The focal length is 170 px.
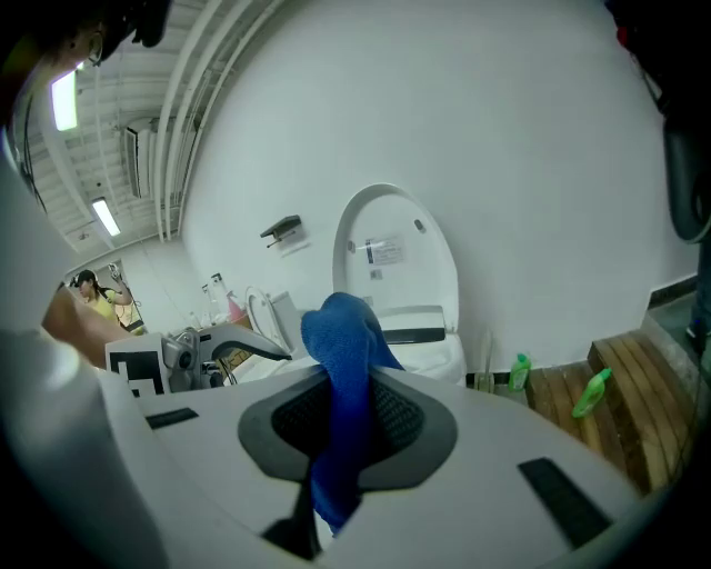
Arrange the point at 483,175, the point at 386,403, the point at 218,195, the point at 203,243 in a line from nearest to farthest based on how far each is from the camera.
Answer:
the point at 386,403 → the point at 483,175 → the point at 218,195 → the point at 203,243

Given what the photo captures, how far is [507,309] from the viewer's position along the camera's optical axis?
1.696 feet

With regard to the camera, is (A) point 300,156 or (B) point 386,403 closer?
(B) point 386,403

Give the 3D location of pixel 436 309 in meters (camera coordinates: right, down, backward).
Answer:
(0.285, 0.092, -0.543)

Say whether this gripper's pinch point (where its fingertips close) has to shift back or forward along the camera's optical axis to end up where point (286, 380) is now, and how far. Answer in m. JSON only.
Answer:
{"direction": "back", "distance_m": 0.030}

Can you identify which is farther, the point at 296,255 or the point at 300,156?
the point at 296,255

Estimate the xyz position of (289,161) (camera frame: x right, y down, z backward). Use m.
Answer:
(-0.353, -0.668, -0.777)

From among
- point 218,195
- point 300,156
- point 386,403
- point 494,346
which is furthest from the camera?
point 218,195

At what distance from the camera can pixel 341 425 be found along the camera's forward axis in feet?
0.255

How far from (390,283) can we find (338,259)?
220mm

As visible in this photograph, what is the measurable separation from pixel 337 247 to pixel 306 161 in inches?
20.45

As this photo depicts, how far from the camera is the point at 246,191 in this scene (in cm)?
106.0

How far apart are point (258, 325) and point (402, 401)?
3.947ft

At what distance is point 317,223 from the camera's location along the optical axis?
0.835 m

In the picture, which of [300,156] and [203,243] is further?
[203,243]

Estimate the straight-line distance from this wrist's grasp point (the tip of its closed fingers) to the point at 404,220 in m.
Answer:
0.548

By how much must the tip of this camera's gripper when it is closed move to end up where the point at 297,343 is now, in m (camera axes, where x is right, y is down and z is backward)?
(-0.331, 0.314, -0.842)

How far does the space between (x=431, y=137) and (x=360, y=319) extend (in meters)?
0.686

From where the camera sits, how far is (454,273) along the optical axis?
435 mm

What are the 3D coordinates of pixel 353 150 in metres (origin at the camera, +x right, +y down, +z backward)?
(0.001, -0.557, -0.601)

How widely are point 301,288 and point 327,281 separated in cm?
24.5

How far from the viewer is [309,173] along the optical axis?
74.7cm

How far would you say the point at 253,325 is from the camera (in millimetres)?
1050

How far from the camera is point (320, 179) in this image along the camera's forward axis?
730 mm

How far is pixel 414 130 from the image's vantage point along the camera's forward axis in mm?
462

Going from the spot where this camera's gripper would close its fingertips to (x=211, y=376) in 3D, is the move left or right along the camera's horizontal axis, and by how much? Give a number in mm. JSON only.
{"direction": "left", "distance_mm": 151}

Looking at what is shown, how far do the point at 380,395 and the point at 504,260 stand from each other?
66.8 cm
